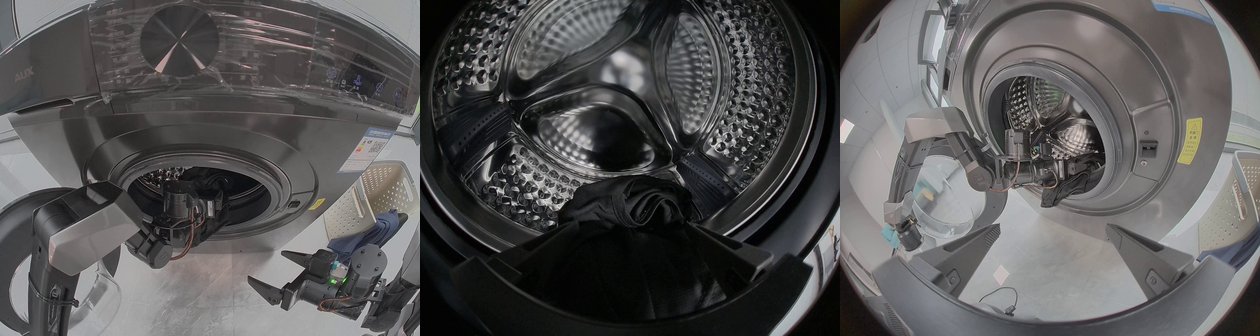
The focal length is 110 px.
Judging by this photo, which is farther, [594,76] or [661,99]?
[661,99]

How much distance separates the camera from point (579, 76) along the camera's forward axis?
14.9 cm

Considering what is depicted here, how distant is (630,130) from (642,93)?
75 mm

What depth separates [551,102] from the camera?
17.7 centimetres

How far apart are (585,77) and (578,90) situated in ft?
0.091

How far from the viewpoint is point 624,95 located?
0.599 ft

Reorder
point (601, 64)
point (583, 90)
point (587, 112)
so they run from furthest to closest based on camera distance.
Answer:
point (587, 112)
point (583, 90)
point (601, 64)

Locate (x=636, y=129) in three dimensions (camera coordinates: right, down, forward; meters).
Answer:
(0.013, -0.080, 0.230)

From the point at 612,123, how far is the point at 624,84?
0.265 feet

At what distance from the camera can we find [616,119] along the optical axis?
0.711ft

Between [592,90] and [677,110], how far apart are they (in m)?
0.176

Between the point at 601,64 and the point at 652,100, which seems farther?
the point at 652,100

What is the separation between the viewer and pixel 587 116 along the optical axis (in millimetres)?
208

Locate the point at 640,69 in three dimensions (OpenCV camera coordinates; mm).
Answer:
(17, -163, 152)

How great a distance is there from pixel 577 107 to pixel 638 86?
12.0 centimetres

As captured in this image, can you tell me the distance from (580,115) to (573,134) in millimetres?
48

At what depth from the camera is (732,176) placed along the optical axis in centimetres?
24.1

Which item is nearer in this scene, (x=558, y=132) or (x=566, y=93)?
(x=566, y=93)

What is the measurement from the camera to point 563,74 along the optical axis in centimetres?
14.4

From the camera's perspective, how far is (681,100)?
207 mm

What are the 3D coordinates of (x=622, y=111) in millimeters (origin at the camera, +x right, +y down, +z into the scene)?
(-14, -110, 207)

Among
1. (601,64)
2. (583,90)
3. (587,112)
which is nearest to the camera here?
(601,64)

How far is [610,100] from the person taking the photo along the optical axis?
0.189 meters
